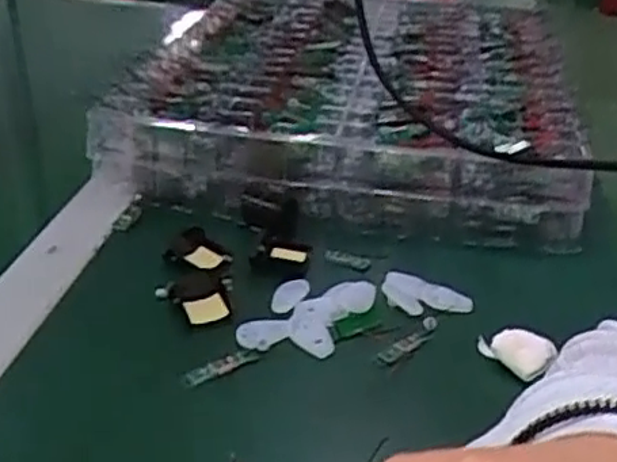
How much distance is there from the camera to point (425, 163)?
2.015ft

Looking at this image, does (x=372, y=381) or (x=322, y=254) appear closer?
(x=372, y=381)

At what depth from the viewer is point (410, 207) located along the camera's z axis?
24.84 inches

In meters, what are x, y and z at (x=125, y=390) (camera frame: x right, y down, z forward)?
(-0.107, 0.093, 0.467)

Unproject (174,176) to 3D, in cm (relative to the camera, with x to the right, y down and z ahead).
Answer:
(-10.9, -4.4, 65.5)

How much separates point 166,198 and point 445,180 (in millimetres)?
229

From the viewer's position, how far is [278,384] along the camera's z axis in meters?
0.476

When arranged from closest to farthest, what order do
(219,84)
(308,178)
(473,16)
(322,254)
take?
(322,254) < (308,178) < (219,84) < (473,16)

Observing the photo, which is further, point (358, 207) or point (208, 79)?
point (208, 79)

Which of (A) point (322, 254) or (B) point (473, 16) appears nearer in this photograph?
(A) point (322, 254)

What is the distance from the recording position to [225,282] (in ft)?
1.868

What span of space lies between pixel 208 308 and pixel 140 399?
0.087 meters

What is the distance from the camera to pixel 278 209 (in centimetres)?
61.7

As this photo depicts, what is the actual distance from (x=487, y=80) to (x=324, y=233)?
277 mm

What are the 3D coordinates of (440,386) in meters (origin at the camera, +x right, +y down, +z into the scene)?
(0.081, 0.096, 0.481)

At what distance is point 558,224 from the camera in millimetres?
608

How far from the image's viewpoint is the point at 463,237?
2.035 ft

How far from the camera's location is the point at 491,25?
0.960 metres

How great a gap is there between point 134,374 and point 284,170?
230 millimetres

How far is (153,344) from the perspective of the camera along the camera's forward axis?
1.631 ft

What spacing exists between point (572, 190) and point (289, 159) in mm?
223

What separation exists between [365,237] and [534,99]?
0.768 feet

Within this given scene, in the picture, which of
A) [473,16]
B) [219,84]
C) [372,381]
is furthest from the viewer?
[473,16]
